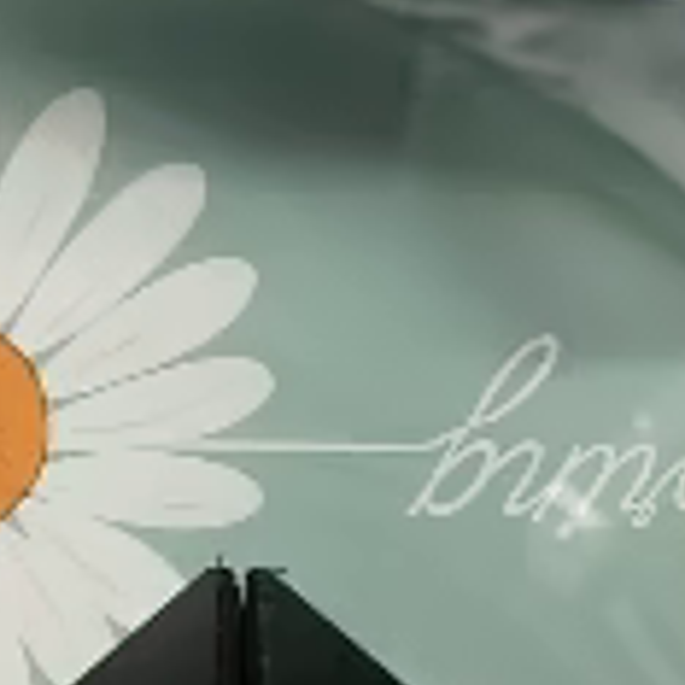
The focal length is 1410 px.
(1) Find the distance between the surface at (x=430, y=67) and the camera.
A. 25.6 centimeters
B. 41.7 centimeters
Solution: A.
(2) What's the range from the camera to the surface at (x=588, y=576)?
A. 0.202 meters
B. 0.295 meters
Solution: B.
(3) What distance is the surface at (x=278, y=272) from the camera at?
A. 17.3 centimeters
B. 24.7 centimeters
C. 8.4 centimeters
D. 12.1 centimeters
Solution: B.
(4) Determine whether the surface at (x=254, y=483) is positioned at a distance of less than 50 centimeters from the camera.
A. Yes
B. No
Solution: A.
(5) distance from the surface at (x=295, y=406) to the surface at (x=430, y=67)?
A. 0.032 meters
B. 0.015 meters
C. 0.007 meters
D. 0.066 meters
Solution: D.
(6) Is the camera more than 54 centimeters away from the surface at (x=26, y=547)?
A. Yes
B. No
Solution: B.
